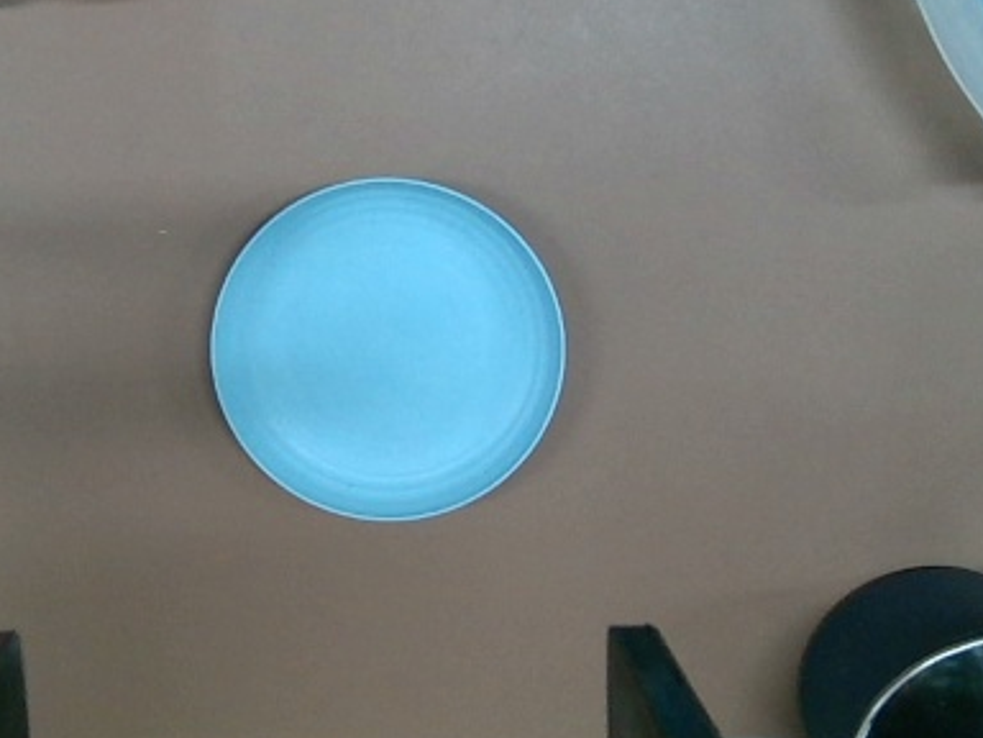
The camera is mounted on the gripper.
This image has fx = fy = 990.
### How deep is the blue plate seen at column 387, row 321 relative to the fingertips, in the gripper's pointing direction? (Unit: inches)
16.1

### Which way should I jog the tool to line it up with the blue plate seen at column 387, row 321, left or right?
right

